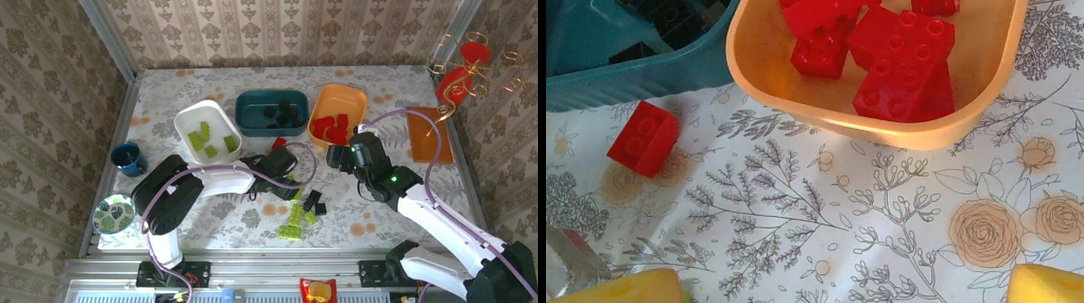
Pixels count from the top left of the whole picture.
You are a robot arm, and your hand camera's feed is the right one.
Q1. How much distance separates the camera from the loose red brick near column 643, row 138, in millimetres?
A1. 295

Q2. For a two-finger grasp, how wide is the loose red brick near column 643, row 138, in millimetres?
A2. 37

